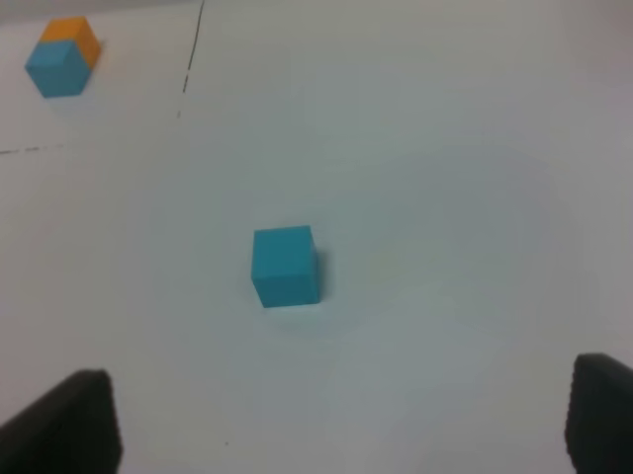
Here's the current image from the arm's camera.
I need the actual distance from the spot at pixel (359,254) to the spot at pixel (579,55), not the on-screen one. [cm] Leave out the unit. 30.3
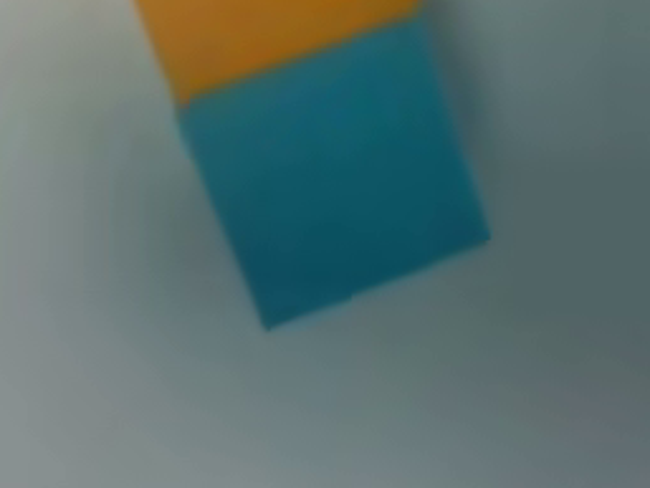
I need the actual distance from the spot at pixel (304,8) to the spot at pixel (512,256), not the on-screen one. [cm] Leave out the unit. 6.6
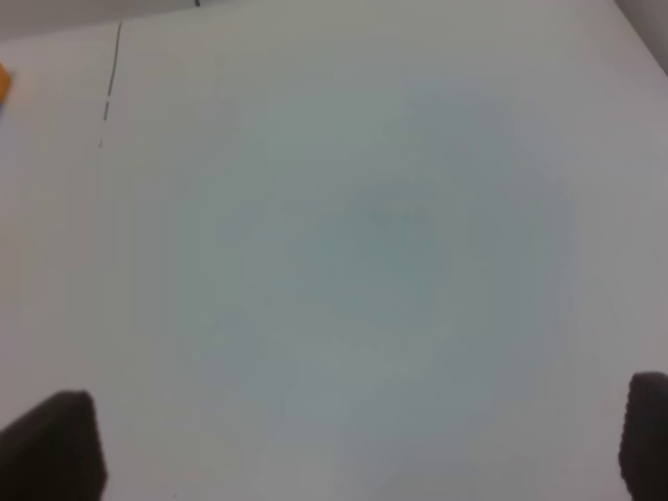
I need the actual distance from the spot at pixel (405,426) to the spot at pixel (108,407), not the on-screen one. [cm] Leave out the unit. 17.8
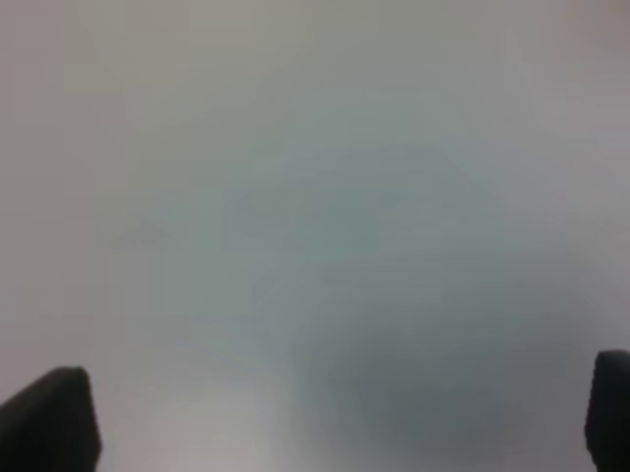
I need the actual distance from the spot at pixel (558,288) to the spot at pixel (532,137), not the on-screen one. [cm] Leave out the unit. 9.3
